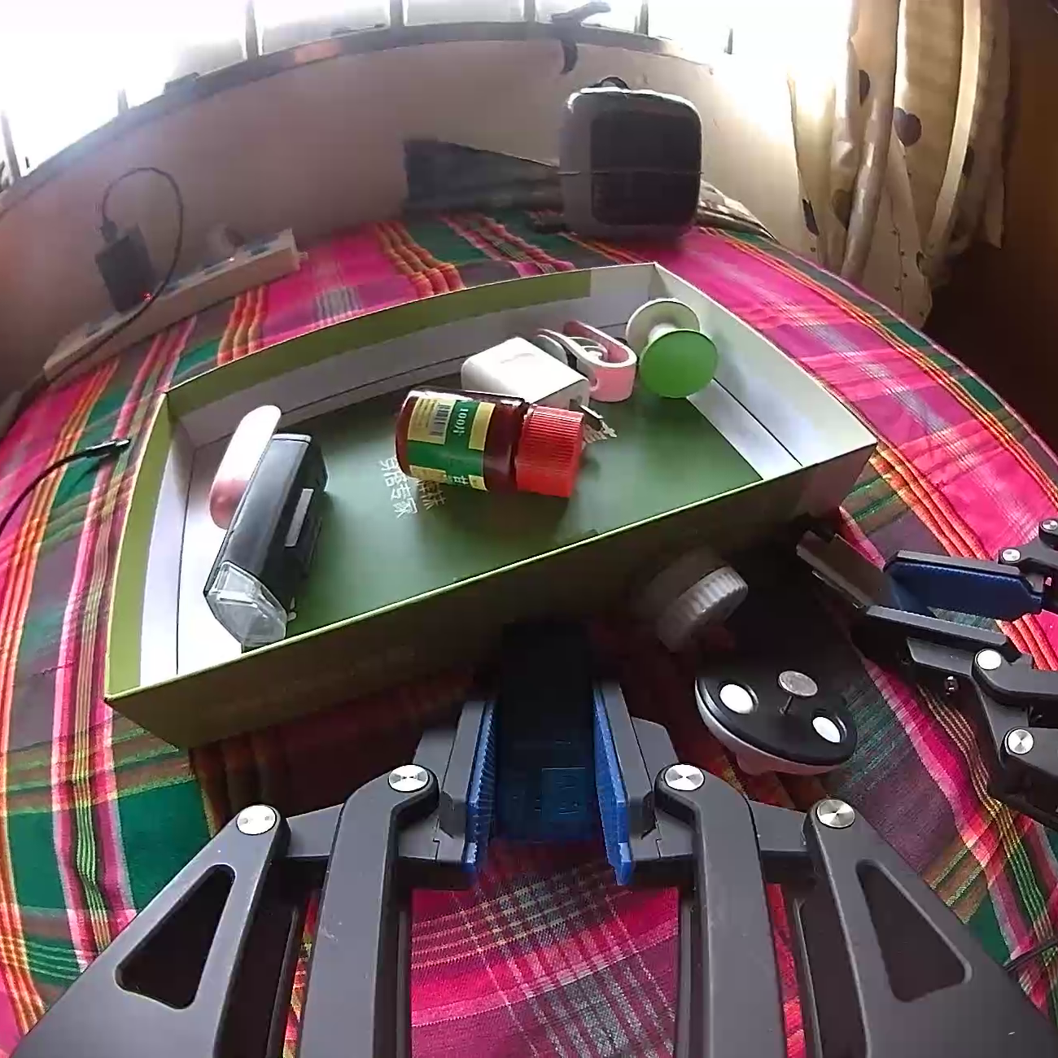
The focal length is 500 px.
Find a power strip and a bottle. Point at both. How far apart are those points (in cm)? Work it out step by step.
Power strip: pixel (261, 262), depth ≈ 30.8 cm
Bottle: pixel (487, 442), depth ≈ 14.5 cm
Offset in the image plane ≈ 28.9 cm
Depth offset = 30.8 - 14.5 = 16.3 cm
Distance = √(offset in the image plane² + depth offset²) = √(28.9² + 16.3²) = 33.2 cm
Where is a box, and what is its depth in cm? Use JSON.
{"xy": [419, 574], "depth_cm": 14.8}
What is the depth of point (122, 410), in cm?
22.3
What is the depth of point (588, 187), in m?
0.300
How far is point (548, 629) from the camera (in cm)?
12.5
